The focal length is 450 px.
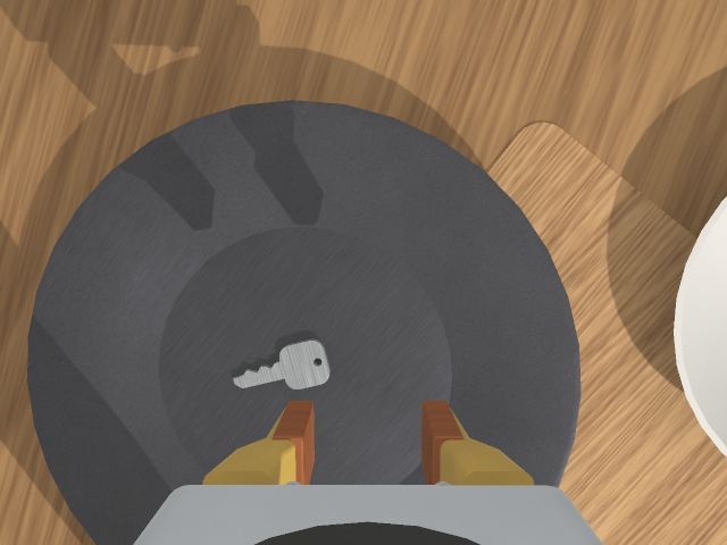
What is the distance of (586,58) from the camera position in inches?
8.08

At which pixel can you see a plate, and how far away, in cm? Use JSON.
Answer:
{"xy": [274, 273], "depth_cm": 21.7}

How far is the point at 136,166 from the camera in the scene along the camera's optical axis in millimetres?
198

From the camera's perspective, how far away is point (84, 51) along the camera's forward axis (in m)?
0.216

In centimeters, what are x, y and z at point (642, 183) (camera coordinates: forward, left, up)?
(21.0, -13.0, 4.1)

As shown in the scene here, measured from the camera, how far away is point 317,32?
0.689ft

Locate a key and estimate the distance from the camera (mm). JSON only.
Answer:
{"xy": [292, 367], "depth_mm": 218}

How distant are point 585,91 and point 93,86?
233mm

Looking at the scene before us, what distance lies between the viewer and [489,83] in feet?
0.684

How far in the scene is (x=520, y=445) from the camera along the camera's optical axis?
20.8cm

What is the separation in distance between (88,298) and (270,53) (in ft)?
0.470

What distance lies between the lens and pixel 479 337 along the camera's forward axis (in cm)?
21.1

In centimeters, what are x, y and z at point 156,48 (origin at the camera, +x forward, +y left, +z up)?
(21.5, 9.9, 10.7)

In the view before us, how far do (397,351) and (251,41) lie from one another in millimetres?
162

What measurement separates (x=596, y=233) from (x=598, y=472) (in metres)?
0.119

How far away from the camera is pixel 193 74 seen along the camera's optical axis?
21.5 centimetres
